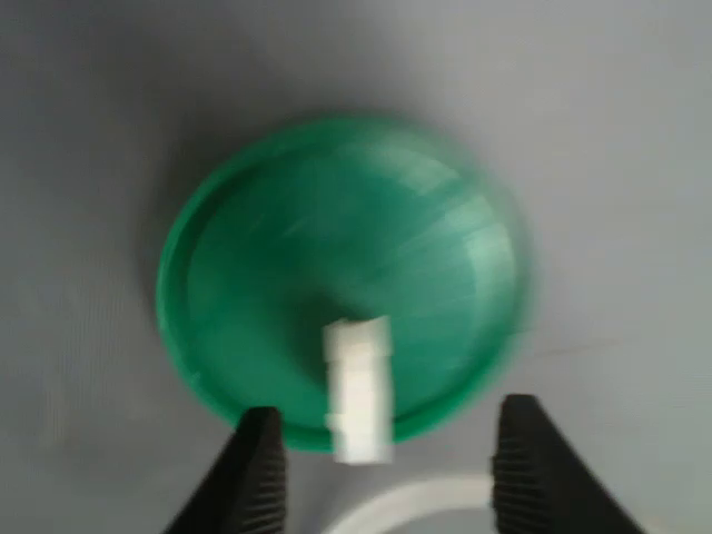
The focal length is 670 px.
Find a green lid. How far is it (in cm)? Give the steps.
Location: (335, 219)
Endpoints: (180, 217), (503, 346)
Size in the image = √((503 − 180)² + (346 − 217)²) = 348 px
True size ≈ 8.4 cm
Distance from the camera = focal length × true size / size in the image = 670 × 8.4 / 348 = 16.2 cm
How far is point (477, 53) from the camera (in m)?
0.135
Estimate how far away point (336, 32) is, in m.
0.132
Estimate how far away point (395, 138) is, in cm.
14.3
